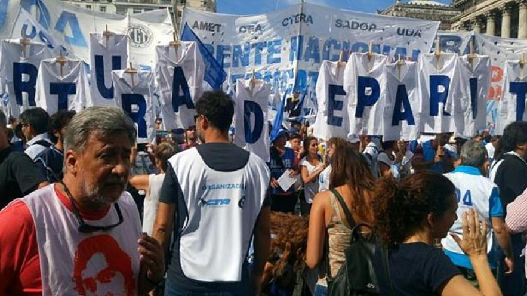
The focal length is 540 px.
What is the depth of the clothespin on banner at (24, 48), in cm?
853.9
